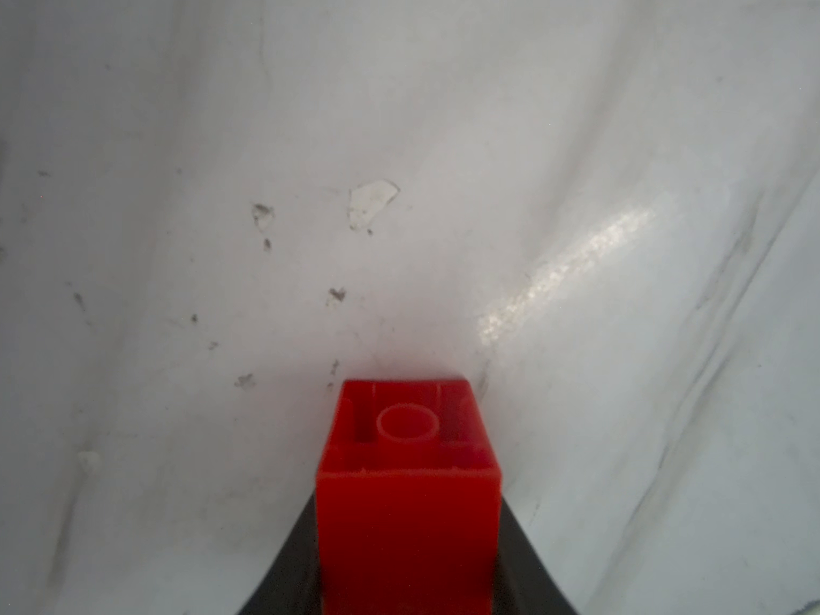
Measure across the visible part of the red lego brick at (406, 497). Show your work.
Real size ~ 3.2 cm
Edges: (316, 497), (500, 497)
Size in pixels = 500 - 316 = 184 px
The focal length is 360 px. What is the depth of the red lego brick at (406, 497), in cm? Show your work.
Depth = focal length * real size / size in pixels = 360 * 3.2 / 184 = 6.3 cm
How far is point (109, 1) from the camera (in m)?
0.07
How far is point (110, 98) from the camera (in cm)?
7.3
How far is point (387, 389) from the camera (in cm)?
8.6
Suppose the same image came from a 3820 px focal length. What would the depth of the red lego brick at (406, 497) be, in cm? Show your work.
Depth = focal length * real size / size in pixels = 3820 * 3.2 / 184 = 66.4 cm
